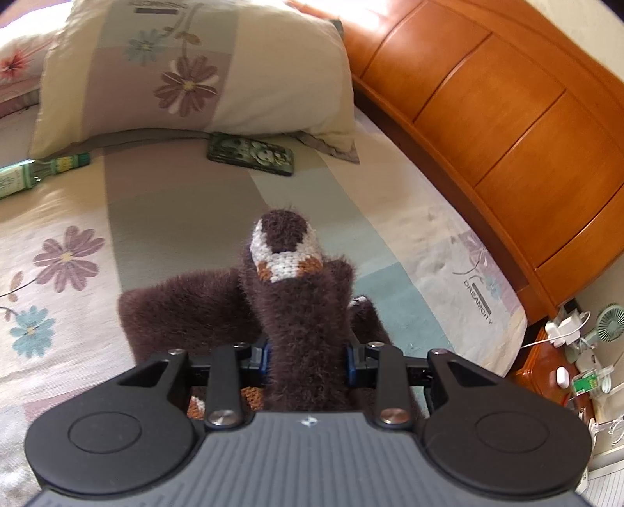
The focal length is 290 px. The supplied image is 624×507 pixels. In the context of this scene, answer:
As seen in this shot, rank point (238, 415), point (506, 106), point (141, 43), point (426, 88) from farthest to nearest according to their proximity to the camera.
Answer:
1. point (426, 88)
2. point (506, 106)
3. point (141, 43)
4. point (238, 415)

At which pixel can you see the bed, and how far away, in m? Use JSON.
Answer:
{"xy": [164, 203], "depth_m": 0.370}

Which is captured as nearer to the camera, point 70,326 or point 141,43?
point 70,326

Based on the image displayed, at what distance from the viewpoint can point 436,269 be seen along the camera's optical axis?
0.50 meters

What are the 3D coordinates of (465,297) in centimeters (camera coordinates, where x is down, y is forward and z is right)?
(7.4, 48.4, 28.7)

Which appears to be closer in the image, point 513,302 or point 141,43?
point 141,43

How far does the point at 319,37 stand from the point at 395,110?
35.2 centimetres

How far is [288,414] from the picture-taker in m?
0.06

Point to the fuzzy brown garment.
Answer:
(308,312)

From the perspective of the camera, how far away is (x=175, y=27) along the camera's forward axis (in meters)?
0.31

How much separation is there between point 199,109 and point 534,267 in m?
0.78

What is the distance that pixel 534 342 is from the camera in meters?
0.50

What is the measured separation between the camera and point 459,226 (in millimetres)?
628

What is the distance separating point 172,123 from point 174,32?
0.17 meters

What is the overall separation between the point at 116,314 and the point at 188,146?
1.057ft

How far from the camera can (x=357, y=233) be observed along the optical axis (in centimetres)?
48.0

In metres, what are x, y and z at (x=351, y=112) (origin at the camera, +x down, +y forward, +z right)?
(-0.316, 0.571, 0.084)

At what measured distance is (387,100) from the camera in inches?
30.03

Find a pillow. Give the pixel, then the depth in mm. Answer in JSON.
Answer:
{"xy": [195, 66], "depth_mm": 364}

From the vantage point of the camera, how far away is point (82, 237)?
11.38 inches
